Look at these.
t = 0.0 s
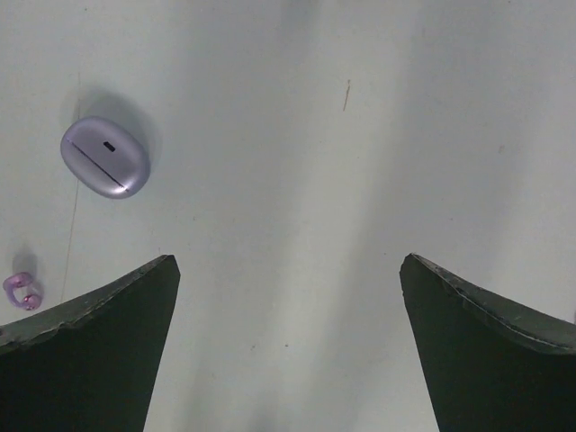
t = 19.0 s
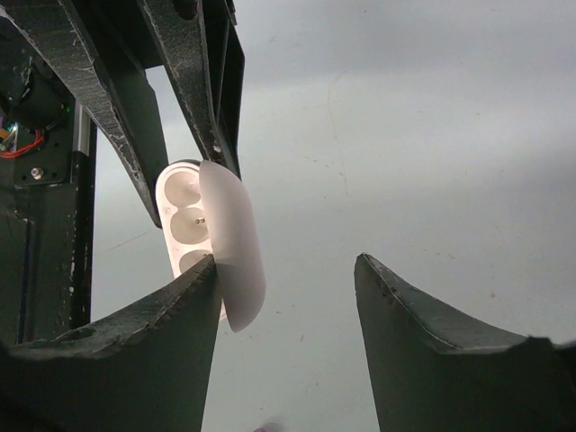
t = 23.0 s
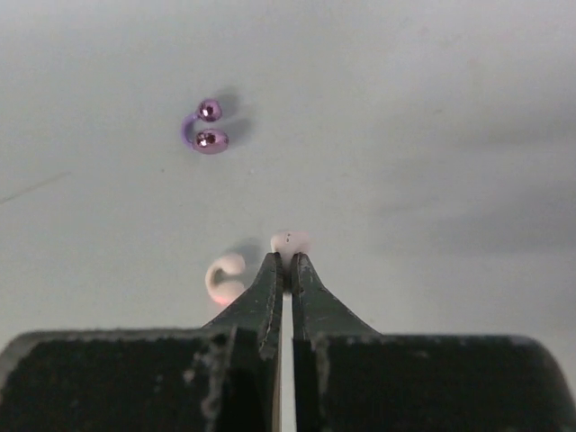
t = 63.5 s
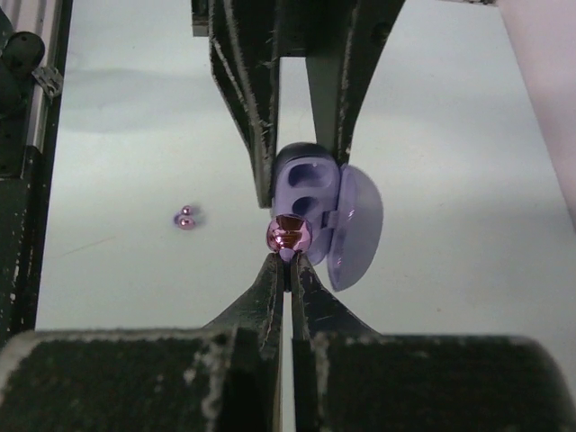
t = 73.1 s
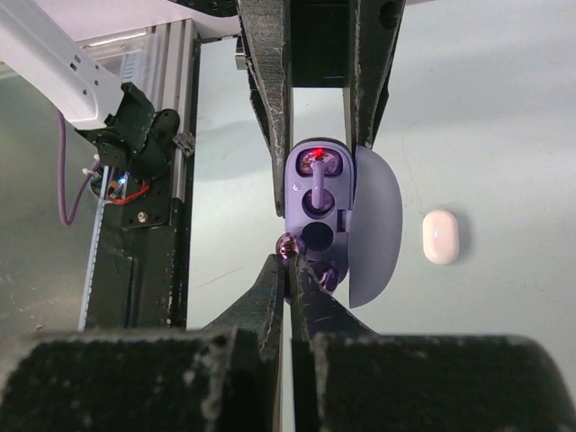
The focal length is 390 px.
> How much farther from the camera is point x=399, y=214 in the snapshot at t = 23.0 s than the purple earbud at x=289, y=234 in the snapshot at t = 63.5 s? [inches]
3.5 inches
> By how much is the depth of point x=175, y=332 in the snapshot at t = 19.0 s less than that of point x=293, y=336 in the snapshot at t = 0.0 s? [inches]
8.9 inches
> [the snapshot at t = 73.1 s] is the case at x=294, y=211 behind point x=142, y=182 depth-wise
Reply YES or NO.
NO
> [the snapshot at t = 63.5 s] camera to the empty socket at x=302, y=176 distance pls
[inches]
6.6 inches
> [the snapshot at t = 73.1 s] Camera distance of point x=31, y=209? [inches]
23.8 inches
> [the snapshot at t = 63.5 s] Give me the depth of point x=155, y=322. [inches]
16.1 inches
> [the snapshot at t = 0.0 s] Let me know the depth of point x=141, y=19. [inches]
11.5 inches
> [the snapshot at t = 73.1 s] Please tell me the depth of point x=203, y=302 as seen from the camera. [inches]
19.5 inches
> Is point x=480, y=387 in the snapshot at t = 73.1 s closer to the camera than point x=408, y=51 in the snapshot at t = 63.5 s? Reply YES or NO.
YES
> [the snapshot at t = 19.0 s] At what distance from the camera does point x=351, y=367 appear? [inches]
16.2 inches
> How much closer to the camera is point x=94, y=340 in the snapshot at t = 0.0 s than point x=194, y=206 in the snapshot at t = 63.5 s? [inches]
15.0 inches
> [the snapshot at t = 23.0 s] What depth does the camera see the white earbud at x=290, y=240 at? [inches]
9.0 inches
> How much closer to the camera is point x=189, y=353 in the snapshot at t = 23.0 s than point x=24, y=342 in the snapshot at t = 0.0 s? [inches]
1.3 inches
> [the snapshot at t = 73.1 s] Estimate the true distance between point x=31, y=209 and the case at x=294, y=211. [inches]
23.9 inches
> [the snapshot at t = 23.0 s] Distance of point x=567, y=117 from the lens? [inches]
9.5 inches
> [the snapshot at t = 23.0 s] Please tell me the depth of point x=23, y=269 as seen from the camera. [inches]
8.6 inches
